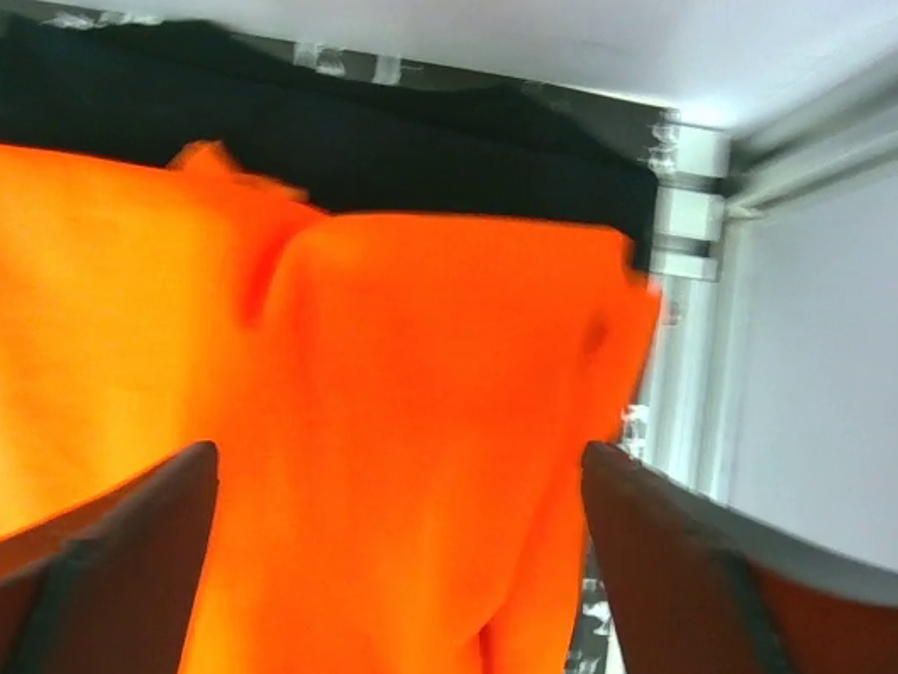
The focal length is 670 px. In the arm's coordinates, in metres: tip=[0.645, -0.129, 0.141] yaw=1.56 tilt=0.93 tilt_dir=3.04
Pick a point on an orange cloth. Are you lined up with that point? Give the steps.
Orange cloth: pixel (400, 380)
Where the gripper would land, going straight down: (378, 445)
Error right in the image ~ 0.007 m
Error up in the image ~ 0.019 m
Image right, in the arm's axes = (cos(yaw), sin(yaw)) = (cos(1.56), sin(1.56)) = (0.011, 1.000)
Image up, in the arm's axes = (-sin(yaw), cos(yaw)) = (-1.000, 0.011)
Move = error right * image right + error up * image up = 0.007 * (0.011, 1.000) + 0.019 * (-1.000, 0.011) = (-0.019, 0.007) m
Target = tip + move = (0.645, -0.129) + (-0.019, 0.007) = (0.626, -0.122) m
Distance to move = sqrt((-0.019)**2 + 0.007**2) = 0.02025 m
Lined up (within 0.02 m)? 0.02025 >= 0.02, so no
